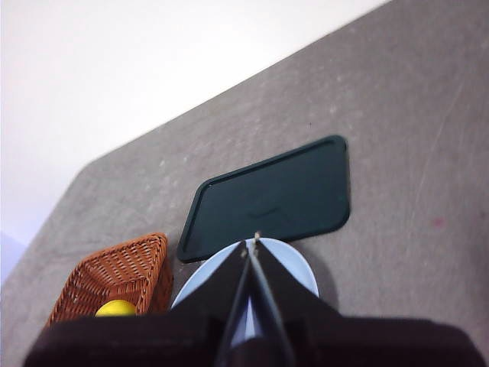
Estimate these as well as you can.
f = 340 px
Query: Gripper-to-bright yellow lemon alignment offset, please. A rough figure will do.
Result: left: 171 mm, down: 238 mm
Query: What's the horizontal offset of the plate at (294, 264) from the tool tip in this view? A rough figure will do.
Result: right: 47 mm
Query: Give the along-axis distance from the fingertip plane to the bright yellow lemon. A rough figure will do.
Result: 252 mm
Query: How far forward must the end effector still travel before its fingertips come level with the plate? A rough figure will do.
Result: 210 mm
